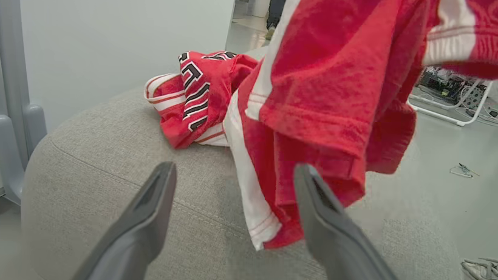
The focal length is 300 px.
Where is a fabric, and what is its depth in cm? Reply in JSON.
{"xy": [189, 95], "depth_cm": 34.1}
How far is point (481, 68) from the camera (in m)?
0.160
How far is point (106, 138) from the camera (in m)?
0.355
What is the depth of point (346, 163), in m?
0.168
